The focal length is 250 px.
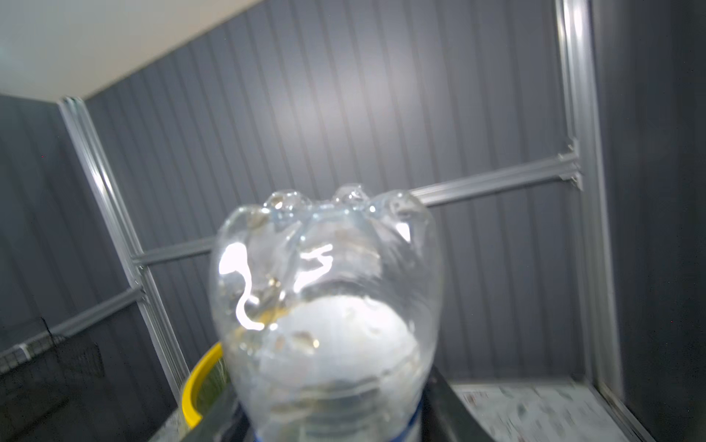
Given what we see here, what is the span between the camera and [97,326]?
2.276 feet

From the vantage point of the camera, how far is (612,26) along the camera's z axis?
1.213 feet

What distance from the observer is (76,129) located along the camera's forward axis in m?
0.71

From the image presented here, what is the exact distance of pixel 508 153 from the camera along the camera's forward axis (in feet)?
1.64

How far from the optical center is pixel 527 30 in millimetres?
447

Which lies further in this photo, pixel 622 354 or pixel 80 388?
pixel 80 388

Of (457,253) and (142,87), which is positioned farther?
(142,87)

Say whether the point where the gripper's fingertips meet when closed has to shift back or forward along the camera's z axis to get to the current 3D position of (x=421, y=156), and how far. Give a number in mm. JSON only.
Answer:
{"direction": "forward", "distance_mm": 444}

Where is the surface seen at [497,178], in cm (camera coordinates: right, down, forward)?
(32.2, -7.2, 50.5)

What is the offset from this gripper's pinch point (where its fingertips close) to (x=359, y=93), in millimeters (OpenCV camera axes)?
(42, -300, 444)

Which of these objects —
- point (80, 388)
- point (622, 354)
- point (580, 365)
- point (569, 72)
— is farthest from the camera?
point (80, 388)

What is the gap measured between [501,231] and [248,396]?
0.60 metres

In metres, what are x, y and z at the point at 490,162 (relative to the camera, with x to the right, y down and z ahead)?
(0.310, -0.102, 0.510)

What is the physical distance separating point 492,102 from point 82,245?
1.08 m

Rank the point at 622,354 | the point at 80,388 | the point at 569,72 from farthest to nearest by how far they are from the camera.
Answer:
the point at 80,388
the point at 622,354
the point at 569,72

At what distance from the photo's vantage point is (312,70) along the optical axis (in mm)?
550

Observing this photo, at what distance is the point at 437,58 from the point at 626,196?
390 millimetres

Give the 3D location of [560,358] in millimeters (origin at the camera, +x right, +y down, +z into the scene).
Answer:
(506, 307, 567)

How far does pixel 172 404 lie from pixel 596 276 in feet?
4.09

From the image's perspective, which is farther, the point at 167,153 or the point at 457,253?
the point at 167,153

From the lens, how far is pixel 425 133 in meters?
0.53

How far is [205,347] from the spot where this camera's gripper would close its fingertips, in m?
0.95

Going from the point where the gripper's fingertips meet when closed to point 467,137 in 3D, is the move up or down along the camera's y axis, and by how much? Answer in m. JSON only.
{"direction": "up", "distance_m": 0.202}

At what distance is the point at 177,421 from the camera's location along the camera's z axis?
0.73 m

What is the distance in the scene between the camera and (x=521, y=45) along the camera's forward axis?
0.45 meters

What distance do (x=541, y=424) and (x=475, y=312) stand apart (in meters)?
0.21

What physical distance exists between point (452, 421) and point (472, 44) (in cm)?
58.6
